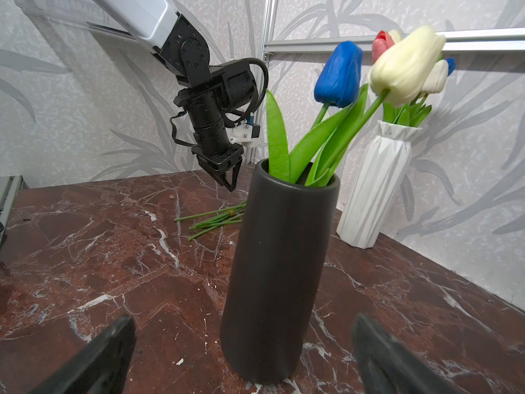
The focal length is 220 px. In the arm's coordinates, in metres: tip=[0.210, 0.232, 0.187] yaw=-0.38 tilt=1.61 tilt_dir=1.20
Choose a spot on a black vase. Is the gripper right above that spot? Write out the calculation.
Black vase: at (289, 212)
Spot straight below the gripper: below the image
Error right in the image ~ 0.036 m
Error up in the image ~ 0.080 m
Image right, in the arm's axes = (cos(yaw), sin(yaw)) = (cos(-0.38), sin(-0.38)) = (0.929, -0.371)
Image up, in the arm's axes = (-sin(yaw), cos(yaw)) = (0.371, 0.929)
Move = error right * image right + error up * image up = 0.036 * (0.929, -0.371) + 0.080 * (0.371, 0.929) = (0.063, 0.061) m
Goal = tip + move = (0.210, 0.232) + (0.063, 0.061) = (0.273, 0.293) m
Distance to move = sqrt(0.063**2 + 0.061**2) = 0.088 m
Lined up (within 0.02 m)? 0.088 >= 0.02, so no
